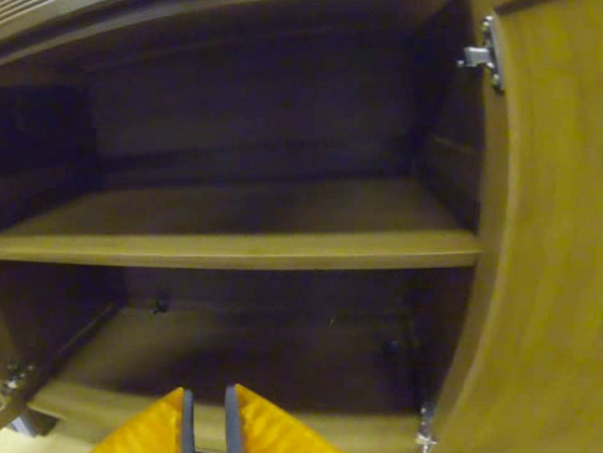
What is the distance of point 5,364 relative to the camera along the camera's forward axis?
0.36 metres

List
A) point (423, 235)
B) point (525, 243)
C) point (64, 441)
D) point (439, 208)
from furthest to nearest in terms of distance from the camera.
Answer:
point (64, 441) > point (439, 208) > point (423, 235) > point (525, 243)

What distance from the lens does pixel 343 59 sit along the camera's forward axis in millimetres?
489

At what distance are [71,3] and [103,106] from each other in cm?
33.9

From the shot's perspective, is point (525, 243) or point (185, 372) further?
point (185, 372)

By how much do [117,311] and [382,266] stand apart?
0.56 meters

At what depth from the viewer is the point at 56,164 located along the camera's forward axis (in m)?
0.47

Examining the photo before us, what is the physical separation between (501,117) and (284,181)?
0.34 m

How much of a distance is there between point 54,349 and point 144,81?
0.47 m

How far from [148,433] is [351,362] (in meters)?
0.47

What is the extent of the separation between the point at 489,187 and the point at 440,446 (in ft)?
0.80

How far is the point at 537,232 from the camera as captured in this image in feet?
0.64

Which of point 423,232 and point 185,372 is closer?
point 423,232

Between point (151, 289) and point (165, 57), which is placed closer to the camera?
point (165, 57)

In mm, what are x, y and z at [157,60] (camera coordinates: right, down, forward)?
(-194, -275, 499)

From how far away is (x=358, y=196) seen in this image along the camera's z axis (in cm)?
40.9

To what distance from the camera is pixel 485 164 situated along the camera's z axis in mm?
244

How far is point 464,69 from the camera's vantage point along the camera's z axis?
25.7 centimetres

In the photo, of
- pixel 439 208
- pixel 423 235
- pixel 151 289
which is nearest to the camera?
pixel 423 235

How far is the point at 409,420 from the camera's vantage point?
1.341 feet

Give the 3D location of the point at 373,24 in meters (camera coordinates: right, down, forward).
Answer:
(0.091, -0.239, 0.371)

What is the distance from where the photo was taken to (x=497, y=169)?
220 mm

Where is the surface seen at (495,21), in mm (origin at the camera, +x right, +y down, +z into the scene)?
(119, -125, 176)
